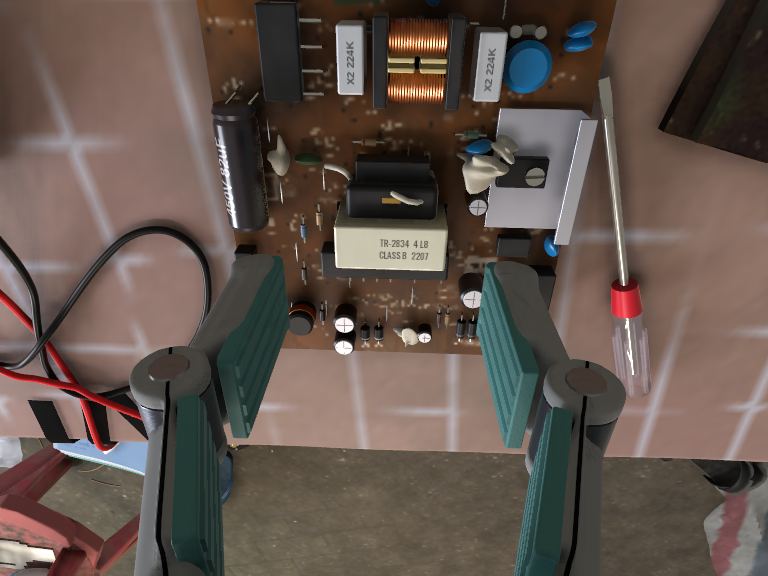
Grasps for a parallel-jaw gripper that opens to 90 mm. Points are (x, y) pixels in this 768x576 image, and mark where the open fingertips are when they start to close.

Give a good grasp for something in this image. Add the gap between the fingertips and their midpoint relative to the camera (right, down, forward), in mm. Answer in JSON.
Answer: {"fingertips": [[349, 358], [356, 288]], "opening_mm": 35, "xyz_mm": [-13, 15, 207]}

